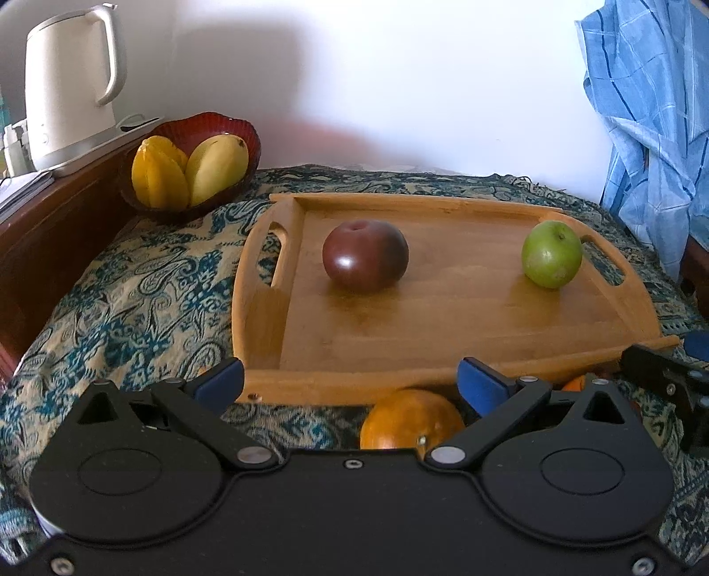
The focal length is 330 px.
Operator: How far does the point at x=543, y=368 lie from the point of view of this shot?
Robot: 0.174 meters
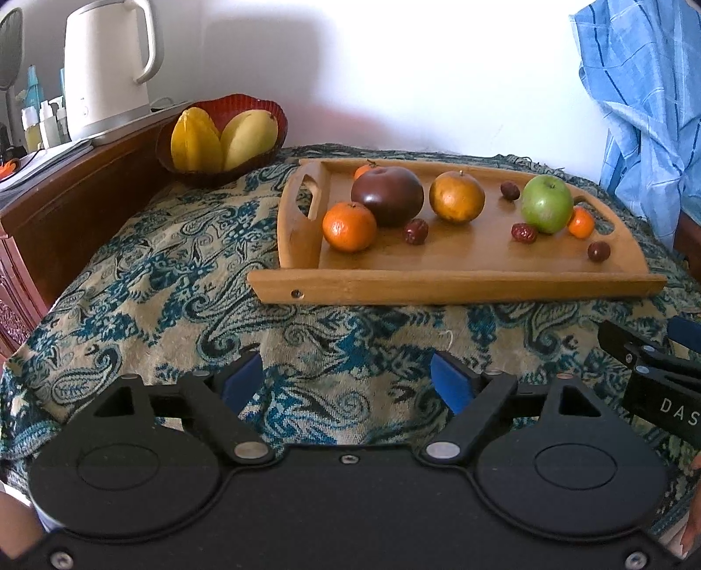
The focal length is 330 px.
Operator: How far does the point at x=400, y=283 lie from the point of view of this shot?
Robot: 0.207 meters
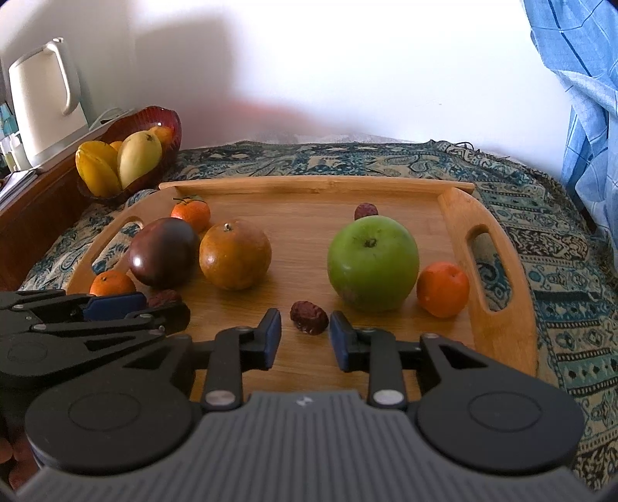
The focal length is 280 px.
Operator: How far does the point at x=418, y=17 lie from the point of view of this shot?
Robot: 0.360 meters
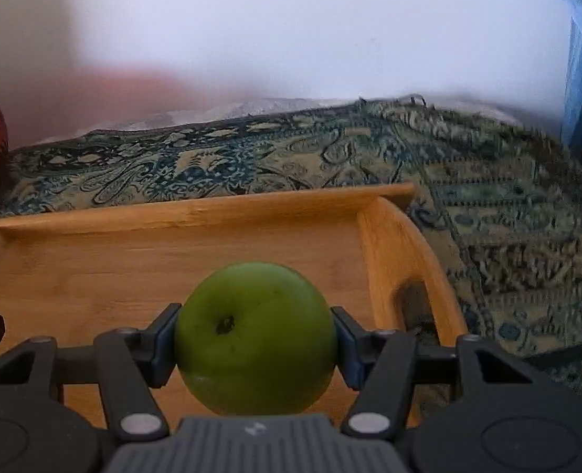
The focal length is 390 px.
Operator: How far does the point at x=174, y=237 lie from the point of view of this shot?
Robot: 0.274 meters
